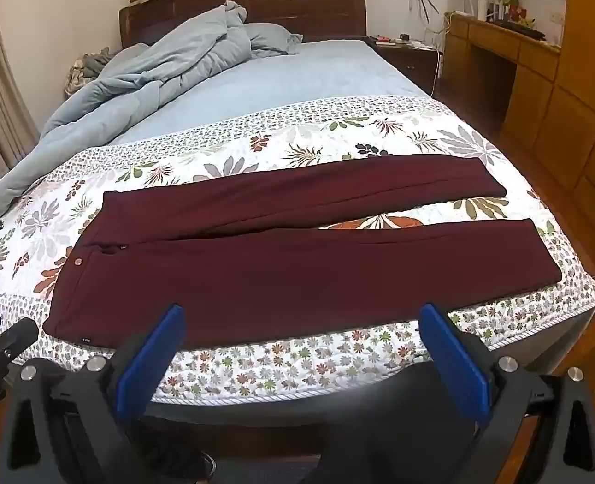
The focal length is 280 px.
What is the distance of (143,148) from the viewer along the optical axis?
2.584 ft

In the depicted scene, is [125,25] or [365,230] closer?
[365,230]

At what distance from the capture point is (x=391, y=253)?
0.380 meters

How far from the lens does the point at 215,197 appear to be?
501mm

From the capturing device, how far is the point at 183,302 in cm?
36.3

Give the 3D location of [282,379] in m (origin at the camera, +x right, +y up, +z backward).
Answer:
(-0.018, -0.162, -0.306)

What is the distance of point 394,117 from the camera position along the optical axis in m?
0.675

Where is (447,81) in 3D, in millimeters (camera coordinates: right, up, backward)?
(1271, 1343, -1867)

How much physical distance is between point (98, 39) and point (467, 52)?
292.1 cm

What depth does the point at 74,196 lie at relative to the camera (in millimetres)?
626

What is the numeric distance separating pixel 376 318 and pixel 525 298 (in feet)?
0.768

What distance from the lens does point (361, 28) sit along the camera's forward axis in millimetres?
1555

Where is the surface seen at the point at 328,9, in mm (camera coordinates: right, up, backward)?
(211, 1598, -1463)

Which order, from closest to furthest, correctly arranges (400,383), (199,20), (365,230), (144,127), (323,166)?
1. (400,383)
2. (365,230)
3. (323,166)
4. (144,127)
5. (199,20)

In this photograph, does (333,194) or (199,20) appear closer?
(333,194)

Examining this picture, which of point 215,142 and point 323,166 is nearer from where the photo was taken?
point 323,166

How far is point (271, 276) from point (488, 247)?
0.326 metres

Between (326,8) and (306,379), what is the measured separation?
2114 millimetres

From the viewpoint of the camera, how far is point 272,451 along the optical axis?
0.546m

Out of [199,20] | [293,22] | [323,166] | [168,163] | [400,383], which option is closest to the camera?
[400,383]

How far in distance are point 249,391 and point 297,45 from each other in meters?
1.841

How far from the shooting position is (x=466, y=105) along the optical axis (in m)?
1.745

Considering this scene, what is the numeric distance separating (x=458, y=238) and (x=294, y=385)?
31.0cm
